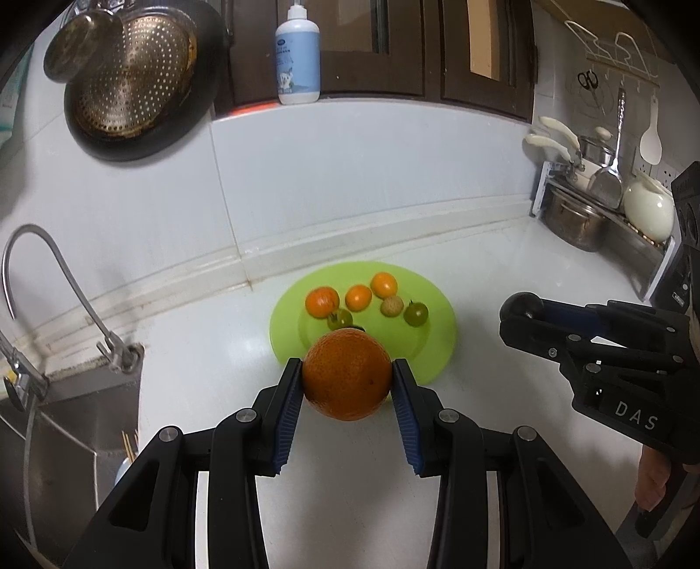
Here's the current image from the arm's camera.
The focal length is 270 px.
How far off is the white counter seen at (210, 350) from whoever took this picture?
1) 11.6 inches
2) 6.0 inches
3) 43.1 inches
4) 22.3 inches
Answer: 1)
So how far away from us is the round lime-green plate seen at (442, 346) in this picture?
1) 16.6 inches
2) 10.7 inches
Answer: 2)
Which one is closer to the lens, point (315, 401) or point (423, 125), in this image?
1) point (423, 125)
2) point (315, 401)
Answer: 2)
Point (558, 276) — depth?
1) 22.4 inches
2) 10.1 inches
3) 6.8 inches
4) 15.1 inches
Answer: 4)
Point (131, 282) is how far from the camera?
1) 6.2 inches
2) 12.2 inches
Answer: 2)
